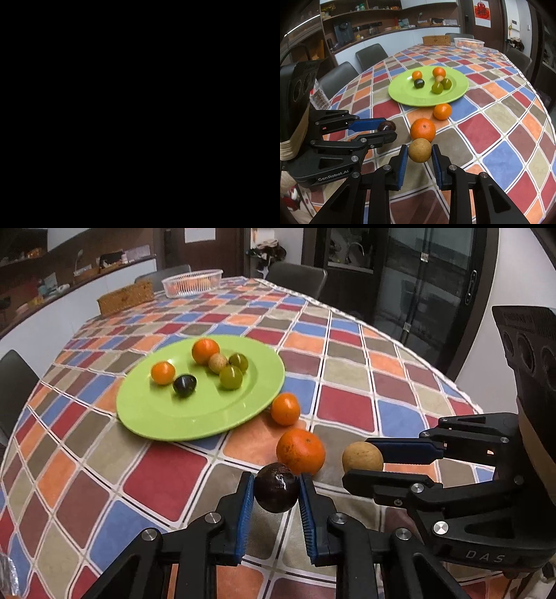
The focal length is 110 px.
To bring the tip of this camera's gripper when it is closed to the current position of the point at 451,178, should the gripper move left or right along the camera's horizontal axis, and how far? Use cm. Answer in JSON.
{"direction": "right", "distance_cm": 2.3}

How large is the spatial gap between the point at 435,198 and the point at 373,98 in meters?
0.295

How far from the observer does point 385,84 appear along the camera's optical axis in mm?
341

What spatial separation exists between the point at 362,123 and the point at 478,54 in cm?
73.2

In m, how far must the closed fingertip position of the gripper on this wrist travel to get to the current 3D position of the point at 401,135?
0.068

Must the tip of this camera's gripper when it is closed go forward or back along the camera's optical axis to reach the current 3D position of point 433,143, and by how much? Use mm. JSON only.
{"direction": "forward", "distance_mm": 40}

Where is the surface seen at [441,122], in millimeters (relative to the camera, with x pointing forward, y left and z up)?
(196, -41, -7)

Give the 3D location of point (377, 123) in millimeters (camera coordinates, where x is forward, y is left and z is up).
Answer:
(149, 62, -7)

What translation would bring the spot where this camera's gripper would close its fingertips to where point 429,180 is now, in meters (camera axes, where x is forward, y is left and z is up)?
(0.000, -0.012, -0.050)

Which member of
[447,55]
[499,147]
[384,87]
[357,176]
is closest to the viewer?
[357,176]

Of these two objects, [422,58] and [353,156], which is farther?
[422,58]

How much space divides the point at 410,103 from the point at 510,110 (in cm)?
23.7

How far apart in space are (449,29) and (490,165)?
2.037 m

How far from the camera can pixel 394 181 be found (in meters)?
0.066

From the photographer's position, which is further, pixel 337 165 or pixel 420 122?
pixel 420 122

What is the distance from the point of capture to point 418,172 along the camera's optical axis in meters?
0.139

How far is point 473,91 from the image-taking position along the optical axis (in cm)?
24.8

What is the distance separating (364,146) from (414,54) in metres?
0.659

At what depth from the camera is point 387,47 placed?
1.169m

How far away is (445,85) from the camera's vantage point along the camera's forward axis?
0.801 feet

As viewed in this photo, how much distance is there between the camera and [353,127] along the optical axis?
12.7 cm

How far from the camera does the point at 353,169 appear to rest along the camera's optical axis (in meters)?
0.071

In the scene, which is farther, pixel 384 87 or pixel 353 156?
pixel 384 87

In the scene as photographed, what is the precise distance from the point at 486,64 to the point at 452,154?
0.474 metres

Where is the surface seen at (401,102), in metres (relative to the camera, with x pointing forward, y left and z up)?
(0.222, 0.037, 0.034)

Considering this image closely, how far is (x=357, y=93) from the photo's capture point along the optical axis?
1.133 ft

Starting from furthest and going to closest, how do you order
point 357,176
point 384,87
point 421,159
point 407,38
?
point 407,38, point 384,87, point 421,159, point 357,176
